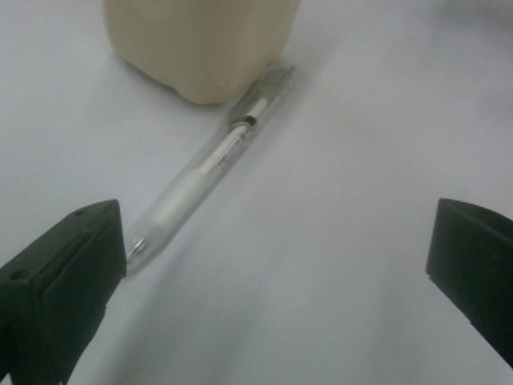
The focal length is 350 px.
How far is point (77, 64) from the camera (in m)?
0.185
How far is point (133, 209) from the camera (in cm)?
15.1
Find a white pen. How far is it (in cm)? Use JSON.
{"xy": [151, 235], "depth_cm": 14.3}
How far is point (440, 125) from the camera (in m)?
0.213
